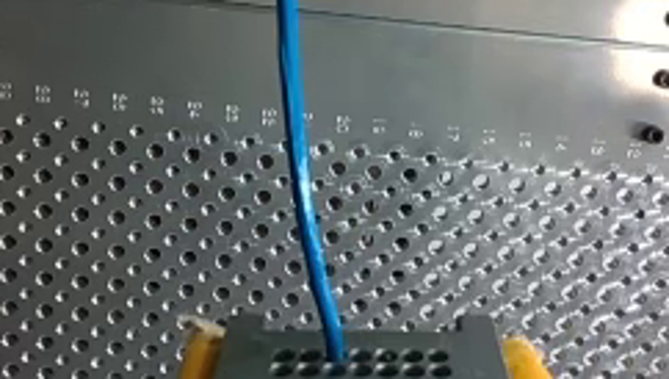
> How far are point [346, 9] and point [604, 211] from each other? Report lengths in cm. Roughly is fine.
18 cm
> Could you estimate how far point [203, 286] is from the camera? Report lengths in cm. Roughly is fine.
48 cm
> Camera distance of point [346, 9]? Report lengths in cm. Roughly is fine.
44 cm
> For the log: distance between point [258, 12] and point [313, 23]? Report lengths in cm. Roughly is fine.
3 cm
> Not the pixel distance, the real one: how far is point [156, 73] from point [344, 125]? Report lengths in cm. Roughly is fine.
10 cm
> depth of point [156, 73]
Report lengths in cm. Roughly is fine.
45 cm
